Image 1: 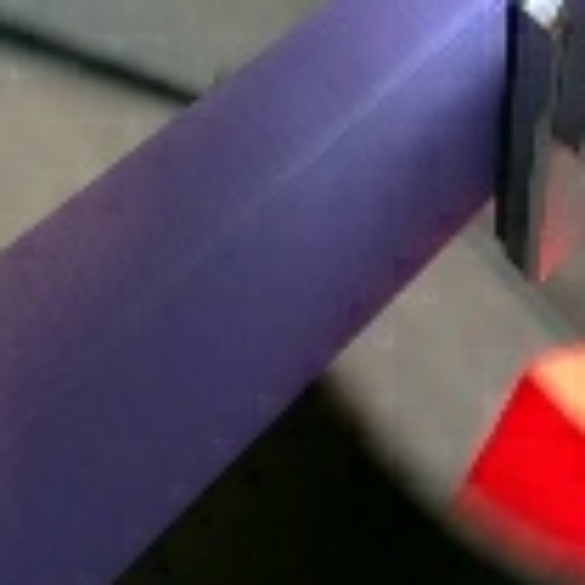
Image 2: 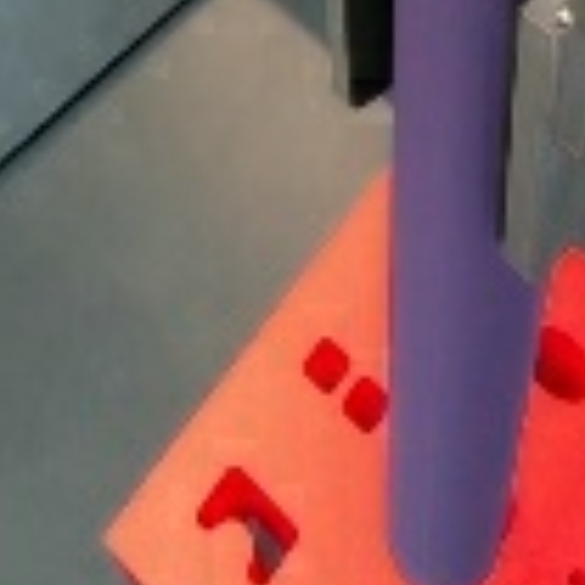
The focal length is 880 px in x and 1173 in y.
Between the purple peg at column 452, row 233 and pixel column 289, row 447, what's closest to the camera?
the purple peg at column 452, row 233

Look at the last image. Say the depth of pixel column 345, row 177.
20.7 in

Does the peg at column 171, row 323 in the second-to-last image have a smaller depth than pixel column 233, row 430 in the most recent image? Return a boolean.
true

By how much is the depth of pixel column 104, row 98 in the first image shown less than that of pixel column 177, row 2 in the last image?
8.1 in

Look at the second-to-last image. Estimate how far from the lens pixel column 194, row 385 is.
4.1 in

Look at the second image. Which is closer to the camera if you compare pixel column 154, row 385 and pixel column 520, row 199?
pixel column 520, row 199

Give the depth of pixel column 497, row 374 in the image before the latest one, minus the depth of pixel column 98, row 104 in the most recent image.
-5.3 in

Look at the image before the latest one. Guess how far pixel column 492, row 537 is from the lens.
6.1 in

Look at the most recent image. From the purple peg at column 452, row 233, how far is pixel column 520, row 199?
0.8 in

